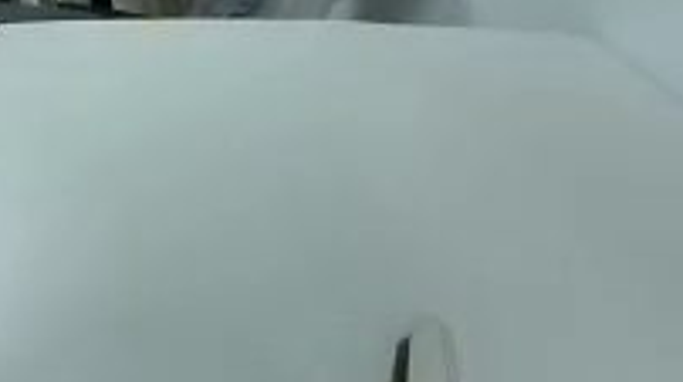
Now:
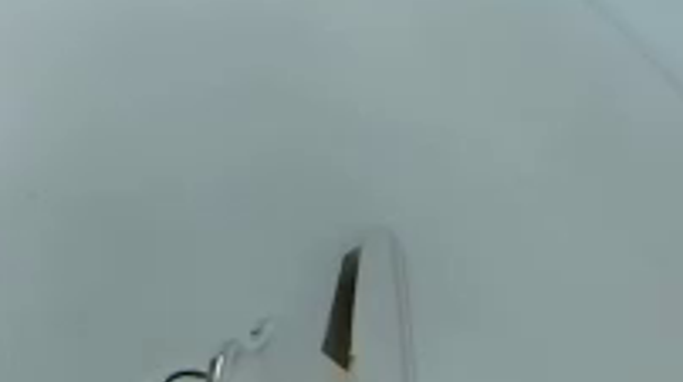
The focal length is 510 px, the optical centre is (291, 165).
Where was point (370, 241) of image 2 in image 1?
[420, 329]
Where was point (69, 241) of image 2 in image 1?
[154, 351]
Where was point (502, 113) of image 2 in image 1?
[534, 185]
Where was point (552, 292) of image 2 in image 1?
[593, 355]
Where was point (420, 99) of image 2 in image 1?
[456, 184]
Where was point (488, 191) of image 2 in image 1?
[526, 265]
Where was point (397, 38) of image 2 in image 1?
[429, 126]
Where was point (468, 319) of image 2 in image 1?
out of view
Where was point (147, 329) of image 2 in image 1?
out of view
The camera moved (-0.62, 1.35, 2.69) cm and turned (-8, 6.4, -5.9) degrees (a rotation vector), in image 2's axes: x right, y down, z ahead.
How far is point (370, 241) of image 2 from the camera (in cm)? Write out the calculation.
Match in image 1: (420, 329)
Lens distortion: small
With the camera's turn undone = (420, 329) rotated by (8, -6.4, 5.9) degrees = (345, 260)
Parallax in x = 345 - 370 = -25 px
Pixels from centre = 345 - 291 = 54 px
Depth = (focal length * move right - pixels from centre * move ahead) / parallax = (510 * (-0.62) - 54 * 2.69) / (-25) = (-316.2 - 145.26) / (-25) = -461.46 / (-25) = 18.5 cm
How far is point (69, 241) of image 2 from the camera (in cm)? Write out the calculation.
Match in image 1: (154, 351)
Lens distortion: too large to triangulate
Estimated depth ~ 15.9 cm
